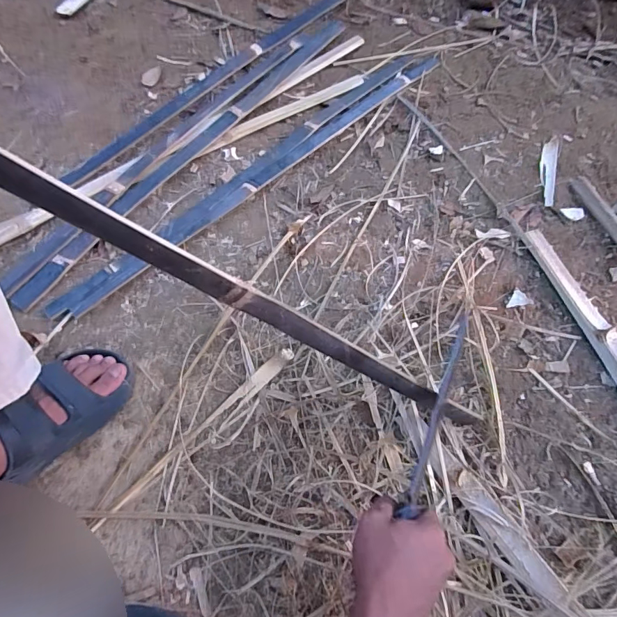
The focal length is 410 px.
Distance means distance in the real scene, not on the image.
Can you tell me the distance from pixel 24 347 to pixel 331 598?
17.83 inches

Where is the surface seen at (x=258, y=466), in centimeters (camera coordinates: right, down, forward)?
(-6.7, 21.2, 55.3)

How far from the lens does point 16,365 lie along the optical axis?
1.477ft

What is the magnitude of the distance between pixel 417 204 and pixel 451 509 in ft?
1.602

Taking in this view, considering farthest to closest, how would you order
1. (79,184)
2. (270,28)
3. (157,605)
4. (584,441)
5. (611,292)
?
1. (270,28)
2. (79,184)
3. (611,292)
4. (584,441)
5. (157,605)

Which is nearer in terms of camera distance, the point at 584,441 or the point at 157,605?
the point at 157,605

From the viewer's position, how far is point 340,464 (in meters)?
0.552

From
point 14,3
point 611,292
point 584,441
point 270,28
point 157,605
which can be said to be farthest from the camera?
point 14,3

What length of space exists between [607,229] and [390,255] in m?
0.369

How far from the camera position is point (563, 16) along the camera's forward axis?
1.031 metres

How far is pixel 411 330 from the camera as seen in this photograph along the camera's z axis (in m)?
0.625

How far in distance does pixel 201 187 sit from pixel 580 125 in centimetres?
74.4

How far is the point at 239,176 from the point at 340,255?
0.837ft

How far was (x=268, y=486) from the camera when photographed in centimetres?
54.4

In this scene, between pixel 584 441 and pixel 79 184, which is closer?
pixel 584 441

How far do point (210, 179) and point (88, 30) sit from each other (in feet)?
2.029

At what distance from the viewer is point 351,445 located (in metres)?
0.567

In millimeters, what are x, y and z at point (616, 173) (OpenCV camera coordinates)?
(559, -246, 750)

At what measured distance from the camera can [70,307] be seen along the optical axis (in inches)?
25.53

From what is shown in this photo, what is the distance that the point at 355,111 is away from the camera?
846 millimetres

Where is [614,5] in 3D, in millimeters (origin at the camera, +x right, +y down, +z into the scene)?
(777, -768, 1050)

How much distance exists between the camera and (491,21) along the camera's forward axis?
982 mm

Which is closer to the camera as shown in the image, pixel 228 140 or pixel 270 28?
pixel 228 140
